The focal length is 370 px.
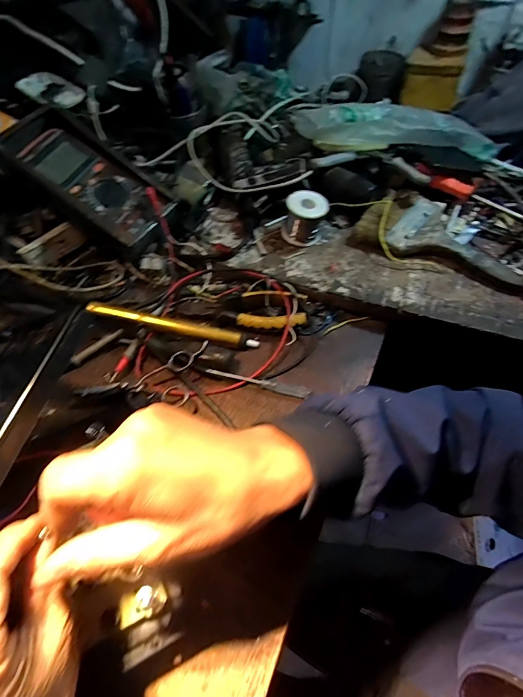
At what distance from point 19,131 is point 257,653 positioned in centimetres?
61.4

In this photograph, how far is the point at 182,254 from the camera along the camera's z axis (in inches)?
19.85

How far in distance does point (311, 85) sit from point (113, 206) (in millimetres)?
694

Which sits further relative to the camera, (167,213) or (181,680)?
(167,213)

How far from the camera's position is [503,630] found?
257mm

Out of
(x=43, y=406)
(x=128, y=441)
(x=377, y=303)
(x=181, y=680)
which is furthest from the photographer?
(x=377, y=303)

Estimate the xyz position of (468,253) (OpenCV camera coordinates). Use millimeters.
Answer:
(259, -119, 464)

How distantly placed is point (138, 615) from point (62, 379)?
258 mm

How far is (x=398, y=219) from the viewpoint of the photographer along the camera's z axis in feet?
1.642

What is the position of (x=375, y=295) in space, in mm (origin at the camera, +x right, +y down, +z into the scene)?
(138, -64, 451)

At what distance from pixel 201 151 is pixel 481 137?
462 millimetres

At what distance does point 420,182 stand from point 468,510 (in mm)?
412

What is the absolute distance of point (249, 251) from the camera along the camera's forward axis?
0.507 metres

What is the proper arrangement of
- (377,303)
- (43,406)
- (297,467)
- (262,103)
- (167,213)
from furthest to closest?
(262,103) > (167,213) > (377,303) > (43,406) > (297,467)

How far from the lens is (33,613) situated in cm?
19.2

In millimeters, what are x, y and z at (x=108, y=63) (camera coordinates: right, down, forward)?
(-287, -534, 696)

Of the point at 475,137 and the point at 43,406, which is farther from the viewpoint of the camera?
the point at 475,137

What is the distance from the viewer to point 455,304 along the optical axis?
1.432 feet

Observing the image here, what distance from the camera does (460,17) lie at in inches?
30.25

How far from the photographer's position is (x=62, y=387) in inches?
16.32

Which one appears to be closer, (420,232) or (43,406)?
(43,406)

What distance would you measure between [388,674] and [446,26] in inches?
44.41

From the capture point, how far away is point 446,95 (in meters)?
0.802
